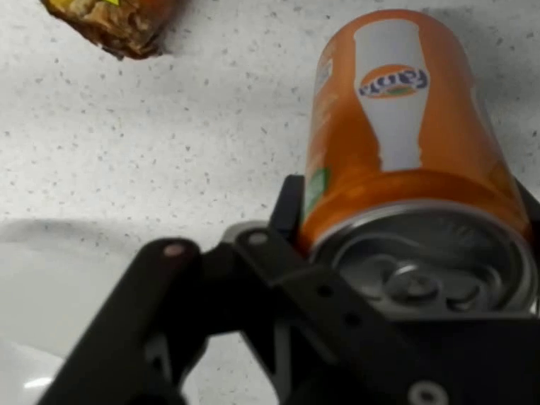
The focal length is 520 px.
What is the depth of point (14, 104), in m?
0.245
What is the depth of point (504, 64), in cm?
22.5
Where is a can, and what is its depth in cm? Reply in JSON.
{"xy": [415, 216], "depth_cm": 12.0}
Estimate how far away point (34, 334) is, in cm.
20.2
